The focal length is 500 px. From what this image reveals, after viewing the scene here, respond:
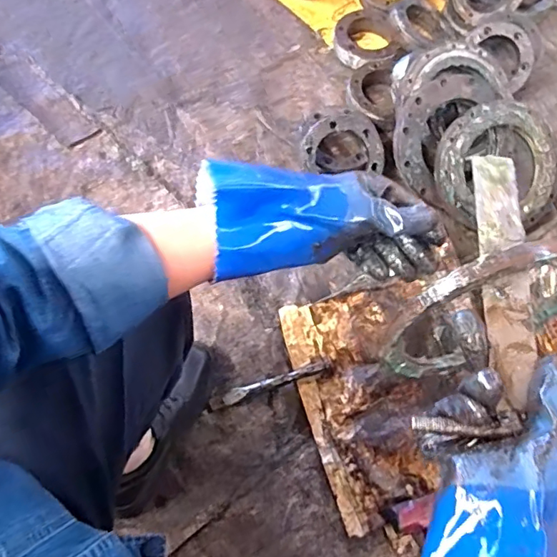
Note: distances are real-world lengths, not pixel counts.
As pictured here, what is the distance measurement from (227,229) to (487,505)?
0.27 meters

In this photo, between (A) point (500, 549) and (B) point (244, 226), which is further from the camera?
(B) point (244, 226)

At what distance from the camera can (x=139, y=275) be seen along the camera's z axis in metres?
0.38

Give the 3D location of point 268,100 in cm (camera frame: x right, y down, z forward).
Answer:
(-1.9, -37.7, 104.3)

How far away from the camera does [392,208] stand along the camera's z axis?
1.388 ft

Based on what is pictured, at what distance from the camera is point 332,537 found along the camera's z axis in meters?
0.73

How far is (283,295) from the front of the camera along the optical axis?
89.1 cm

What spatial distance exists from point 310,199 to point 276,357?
480 millimetres

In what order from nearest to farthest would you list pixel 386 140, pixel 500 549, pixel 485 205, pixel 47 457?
pixel 500 549 → pixel 485 205 → pixel 47 457 → pixel 386 140

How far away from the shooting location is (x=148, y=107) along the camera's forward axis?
3.489 feet

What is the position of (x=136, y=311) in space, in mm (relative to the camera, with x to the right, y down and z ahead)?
(-108, 25, 396)

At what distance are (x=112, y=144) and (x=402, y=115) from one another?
0.58m

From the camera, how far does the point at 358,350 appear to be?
2.656 ft

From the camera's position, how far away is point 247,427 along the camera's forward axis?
0.80m

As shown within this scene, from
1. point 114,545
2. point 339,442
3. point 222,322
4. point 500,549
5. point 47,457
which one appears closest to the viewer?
point 500,549

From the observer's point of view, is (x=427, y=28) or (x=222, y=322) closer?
(x=222, y=322)

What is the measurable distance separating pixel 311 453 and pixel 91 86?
87.9cm

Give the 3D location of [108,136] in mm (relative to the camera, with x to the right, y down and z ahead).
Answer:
(-344, -293, 1049)

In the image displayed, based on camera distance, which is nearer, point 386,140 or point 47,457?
point 47,457

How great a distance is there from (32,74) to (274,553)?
3.550 ft

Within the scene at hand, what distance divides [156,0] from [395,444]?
3.666ft

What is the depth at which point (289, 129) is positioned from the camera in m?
1.02

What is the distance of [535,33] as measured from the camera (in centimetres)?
101.5
